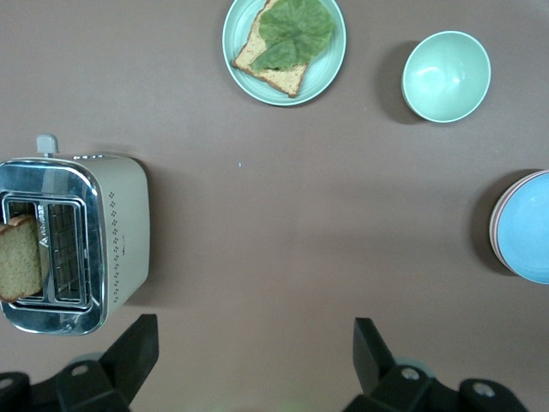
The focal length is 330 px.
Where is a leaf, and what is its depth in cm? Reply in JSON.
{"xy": [296, 27], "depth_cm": 52.2}
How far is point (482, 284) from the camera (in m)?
0.626
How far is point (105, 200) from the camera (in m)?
0.447
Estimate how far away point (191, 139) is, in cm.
58.4
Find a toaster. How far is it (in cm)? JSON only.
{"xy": [88, 199], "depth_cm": 43.0}
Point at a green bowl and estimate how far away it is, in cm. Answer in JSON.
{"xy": [447, 73], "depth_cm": 54.5}
